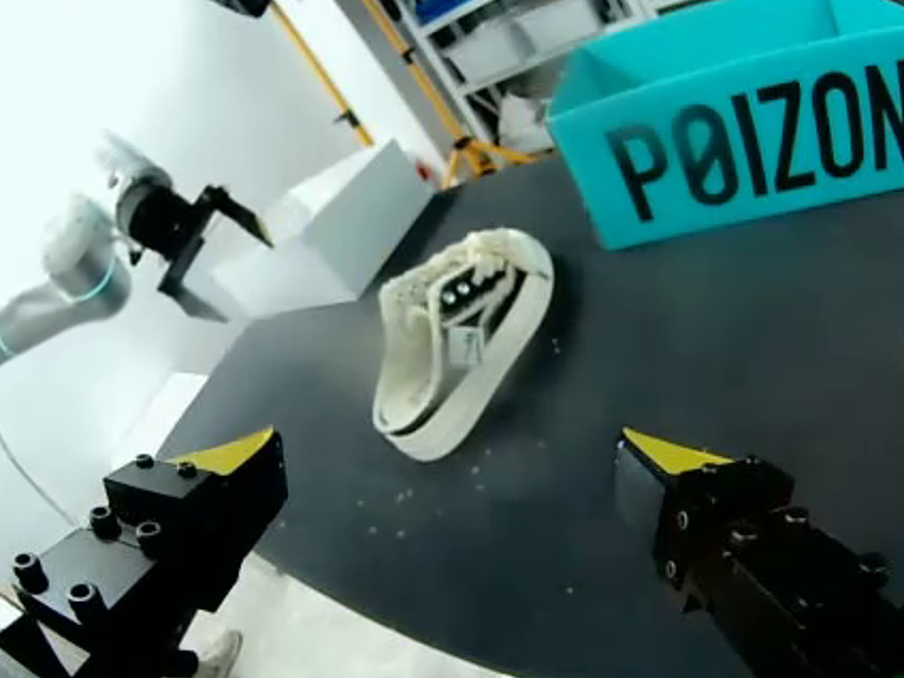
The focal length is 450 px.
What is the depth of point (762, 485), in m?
0.07
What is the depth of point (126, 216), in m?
0.37
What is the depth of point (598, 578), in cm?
21.6
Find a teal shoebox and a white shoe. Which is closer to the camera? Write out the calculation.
Teal shoebox: pixel (787, 97), depth ≈ 26.7 cm
White shoe: pixel (461, 314), depth ≈ 37.8 cm
Compare the depths: 26.7 < 37.8
Closer to the camera: teal shoebox
